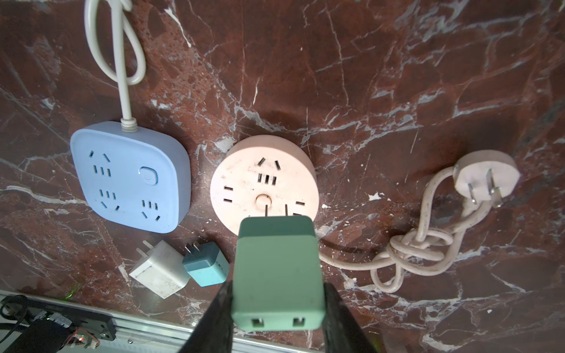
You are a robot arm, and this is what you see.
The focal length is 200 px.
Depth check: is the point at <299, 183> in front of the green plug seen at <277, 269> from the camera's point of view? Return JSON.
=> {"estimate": false}
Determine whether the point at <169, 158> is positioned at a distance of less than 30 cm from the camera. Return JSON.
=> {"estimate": true}
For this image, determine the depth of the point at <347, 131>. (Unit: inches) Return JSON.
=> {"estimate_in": 6.9}
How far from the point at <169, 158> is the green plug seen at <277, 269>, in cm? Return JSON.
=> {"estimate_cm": 13.5}
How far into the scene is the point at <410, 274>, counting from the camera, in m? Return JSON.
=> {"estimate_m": 0.248}
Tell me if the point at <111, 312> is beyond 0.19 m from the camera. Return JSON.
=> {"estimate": true}
